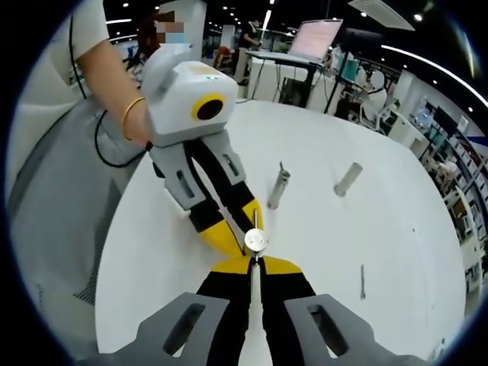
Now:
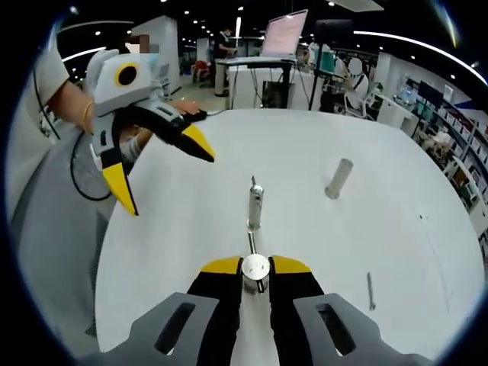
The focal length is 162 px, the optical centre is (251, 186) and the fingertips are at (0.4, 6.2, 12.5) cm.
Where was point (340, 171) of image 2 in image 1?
[350, 173]
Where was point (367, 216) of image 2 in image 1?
[367, 218]
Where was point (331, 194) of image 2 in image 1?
[339, 191]
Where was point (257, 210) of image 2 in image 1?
[280, 191]
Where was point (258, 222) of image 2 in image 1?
[277, 202]
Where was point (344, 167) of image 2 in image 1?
[354, 170]
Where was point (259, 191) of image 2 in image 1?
[287, 175]
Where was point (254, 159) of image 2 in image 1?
[273, 148]
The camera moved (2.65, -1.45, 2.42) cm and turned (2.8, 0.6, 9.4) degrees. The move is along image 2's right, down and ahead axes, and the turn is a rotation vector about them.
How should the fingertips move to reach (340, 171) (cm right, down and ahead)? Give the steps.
Match in image 1: (350, 173)
Lens distortion: too large to triangulate
Depth ≈ 20.1 cm
Right of the camera ≈ 12.2 cm
Down from the camera ≈ -2.0 cm
From the fingertips = (right, down, depth) - fingertips = (12.2, -2.0, 20.1) - (0.4, 6.2, 12.5) = (11.8, -8.2, 7.6) cm
Between the fingers? no
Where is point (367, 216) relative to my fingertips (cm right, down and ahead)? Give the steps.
Match in image 1: (367, 218)
Lens distortion: too large to triangulate
Depth ≈ 20.4 cm
Right of the camera ≈ 18.2 cm
Down from the camera ≈ 4.8 cm
From the fingertips = (right, down, depth) - fingertips = (18.2, 4.8, 20.4) - (0.4, 6.2, 12.5) = (17.8, -1.4, 7.9) cm
Between the fingers? no
